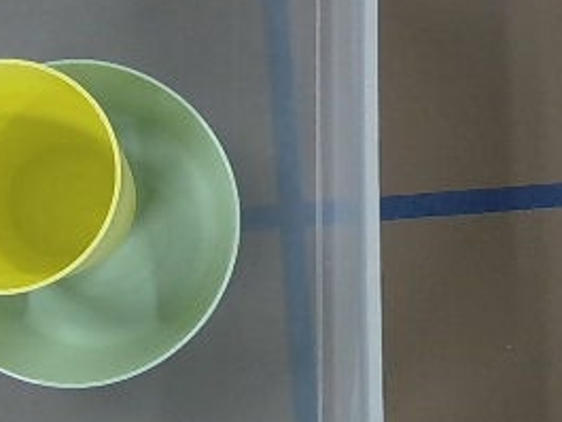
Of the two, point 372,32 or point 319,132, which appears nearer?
point 372,32

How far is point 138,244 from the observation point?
40.6cm

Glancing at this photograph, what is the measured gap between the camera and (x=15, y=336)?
15.16 inches

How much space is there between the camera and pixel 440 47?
16.30 inches

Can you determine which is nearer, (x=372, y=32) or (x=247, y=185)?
(x=372, y=32)

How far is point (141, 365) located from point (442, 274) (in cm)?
12.9

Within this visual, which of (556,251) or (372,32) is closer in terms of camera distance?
(372,32)

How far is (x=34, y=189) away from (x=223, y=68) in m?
0.092

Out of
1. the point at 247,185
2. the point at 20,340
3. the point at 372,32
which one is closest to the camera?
the point at 372,32

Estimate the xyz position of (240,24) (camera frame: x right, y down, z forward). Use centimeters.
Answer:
(-1.7, -7.9, 41.6)

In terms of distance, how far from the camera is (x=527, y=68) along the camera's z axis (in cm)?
41.3

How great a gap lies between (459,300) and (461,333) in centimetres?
1.4

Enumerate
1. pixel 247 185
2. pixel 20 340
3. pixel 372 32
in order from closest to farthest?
pixel 372 32, pixel 20 340, pixel 247 185

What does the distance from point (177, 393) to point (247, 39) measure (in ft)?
0.492

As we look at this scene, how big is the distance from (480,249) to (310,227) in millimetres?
71

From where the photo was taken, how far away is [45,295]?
405 millimetres

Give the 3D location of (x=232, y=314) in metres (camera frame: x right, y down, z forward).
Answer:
(-0.020, 0.043, 0.407)

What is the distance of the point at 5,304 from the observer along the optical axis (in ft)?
1.283

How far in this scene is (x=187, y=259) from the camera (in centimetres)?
40.4

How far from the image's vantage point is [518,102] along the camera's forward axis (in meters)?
0.412

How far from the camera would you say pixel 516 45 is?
1.357ft

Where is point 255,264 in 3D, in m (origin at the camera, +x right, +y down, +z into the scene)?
(-0.010, 0.022, 0.408)

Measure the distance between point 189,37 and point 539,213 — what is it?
0.164m
